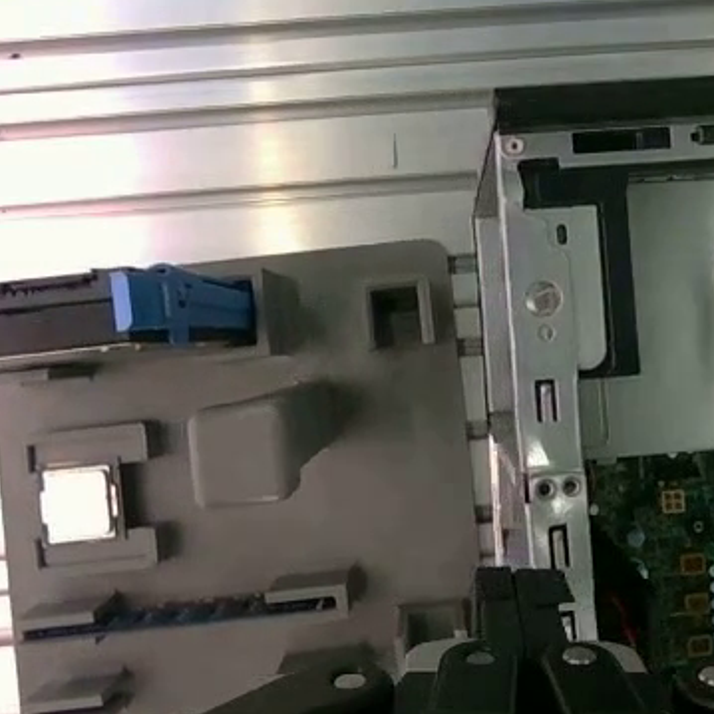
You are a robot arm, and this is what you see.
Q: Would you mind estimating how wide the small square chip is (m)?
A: 0.034 metres
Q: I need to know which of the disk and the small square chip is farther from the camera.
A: the small square chip
